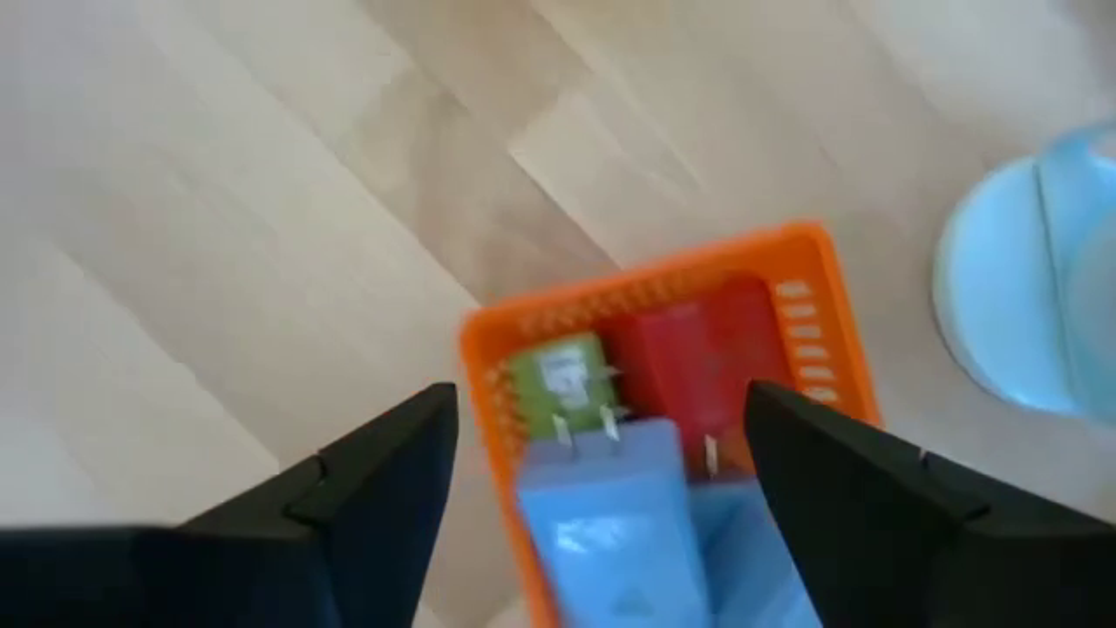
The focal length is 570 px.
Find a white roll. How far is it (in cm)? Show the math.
Position in the image: (1031, 278)
Endpoints: (1024, 157), (1024, 405)
Size in the image = 405 - 157 = 248 px
Real size ≈ 9.8 cm
Depth = focal length * real size / size in the image = 570 * 9.8 / 248 = 22.5 cm
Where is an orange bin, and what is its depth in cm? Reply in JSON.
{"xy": [646, 299], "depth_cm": 17.9}
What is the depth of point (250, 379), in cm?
20.6
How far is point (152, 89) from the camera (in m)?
0.206
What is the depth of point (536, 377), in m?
0.180
